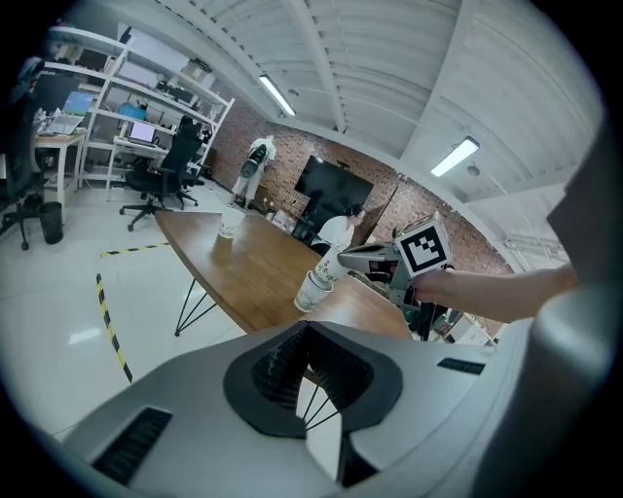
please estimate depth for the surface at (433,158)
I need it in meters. Close to 2.025 m.
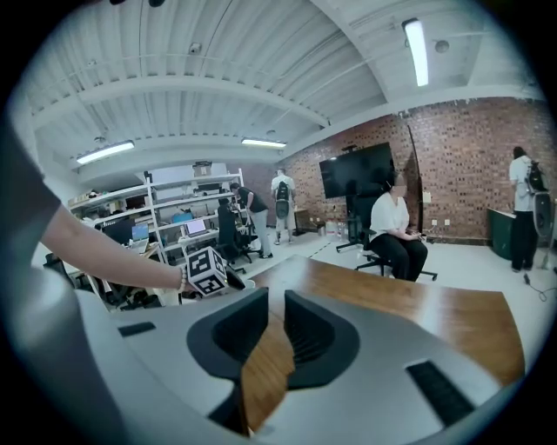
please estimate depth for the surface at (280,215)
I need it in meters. Close to 2.930 m.
